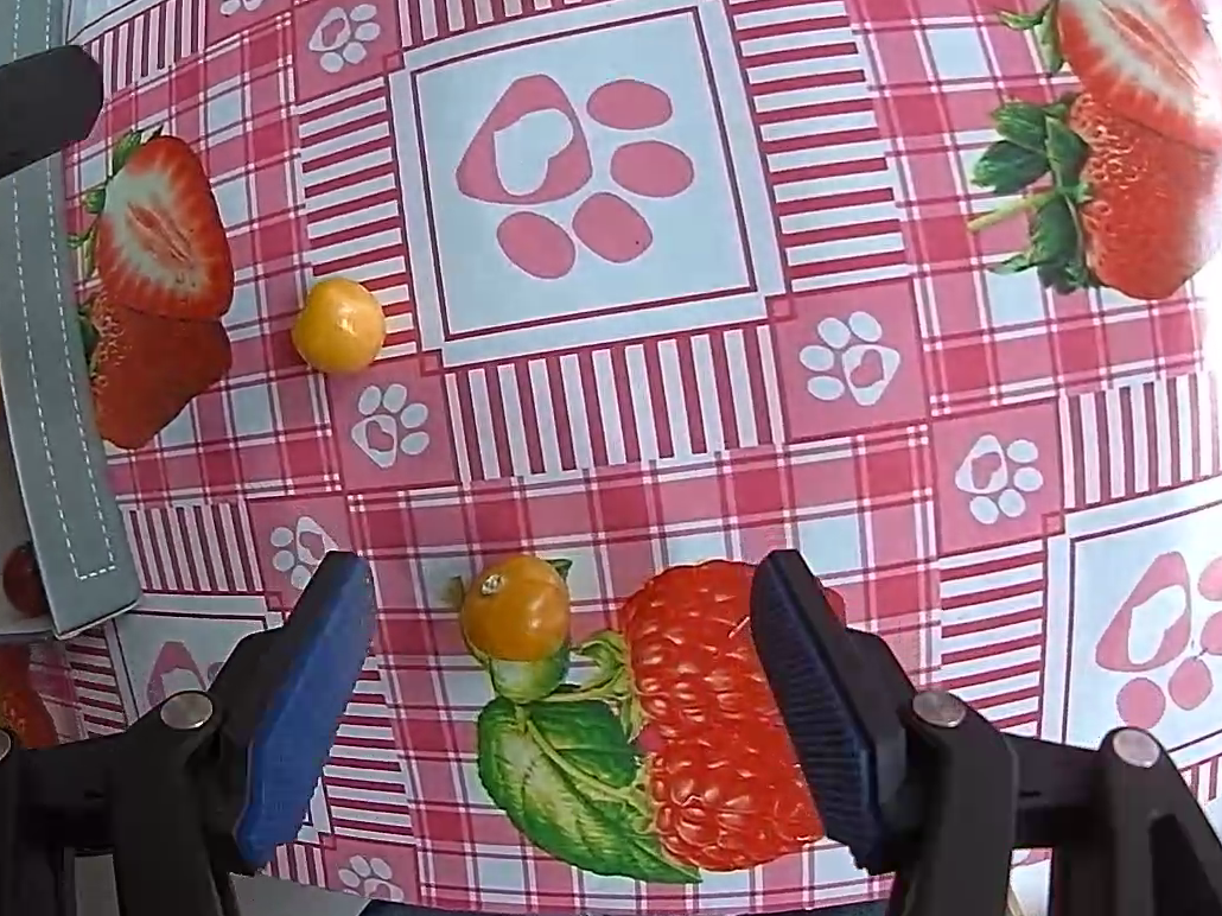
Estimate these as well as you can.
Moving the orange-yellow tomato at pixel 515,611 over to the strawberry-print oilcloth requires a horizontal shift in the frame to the right.
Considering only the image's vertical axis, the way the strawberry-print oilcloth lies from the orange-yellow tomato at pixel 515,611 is up.
